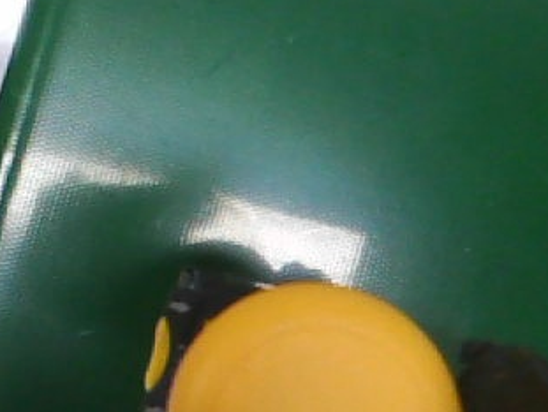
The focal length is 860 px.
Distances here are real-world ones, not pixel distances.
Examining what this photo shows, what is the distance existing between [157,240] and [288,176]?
0.031 m

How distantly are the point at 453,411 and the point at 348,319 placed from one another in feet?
0.059

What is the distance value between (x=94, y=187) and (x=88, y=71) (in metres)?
0.025

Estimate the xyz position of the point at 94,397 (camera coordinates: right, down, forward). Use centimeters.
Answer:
(-3.8, 4.1, 18.1)

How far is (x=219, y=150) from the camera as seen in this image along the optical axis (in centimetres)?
18.6

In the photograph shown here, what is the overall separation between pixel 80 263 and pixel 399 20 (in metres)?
0.087

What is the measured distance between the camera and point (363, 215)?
7.49 inches

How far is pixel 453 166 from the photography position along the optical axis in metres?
0.193

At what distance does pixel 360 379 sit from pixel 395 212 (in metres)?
0.085

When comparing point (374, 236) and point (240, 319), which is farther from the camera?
point (374, 236)

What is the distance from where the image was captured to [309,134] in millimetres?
189

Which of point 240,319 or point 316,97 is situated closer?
point 240,319

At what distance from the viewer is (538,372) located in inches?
3.98

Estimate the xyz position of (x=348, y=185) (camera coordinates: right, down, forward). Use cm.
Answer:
(1.6, -0.4, 19.0)

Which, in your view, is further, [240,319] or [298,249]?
[298,249]

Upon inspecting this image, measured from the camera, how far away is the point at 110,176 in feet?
0.599

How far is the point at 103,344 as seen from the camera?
0.595 feet

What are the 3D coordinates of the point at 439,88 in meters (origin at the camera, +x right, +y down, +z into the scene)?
(0.036, -0.025, 0.193)

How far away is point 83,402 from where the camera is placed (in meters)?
0.180

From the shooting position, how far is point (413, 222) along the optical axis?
0.192 metres
